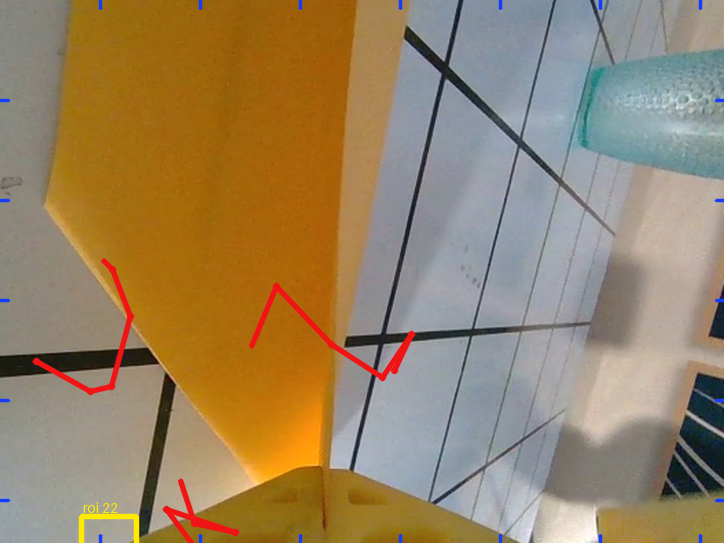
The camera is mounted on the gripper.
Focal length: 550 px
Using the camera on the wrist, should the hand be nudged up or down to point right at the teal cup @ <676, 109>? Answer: Up.
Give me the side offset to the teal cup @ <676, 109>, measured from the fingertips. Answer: Right by 8.3in.
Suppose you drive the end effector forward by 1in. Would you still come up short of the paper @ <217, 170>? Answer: Yep.
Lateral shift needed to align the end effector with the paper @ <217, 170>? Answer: Left by 0.8in.
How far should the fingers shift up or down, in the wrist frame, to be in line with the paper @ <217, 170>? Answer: Up by 1.8in.
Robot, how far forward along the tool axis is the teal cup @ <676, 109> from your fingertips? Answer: 10.4in.
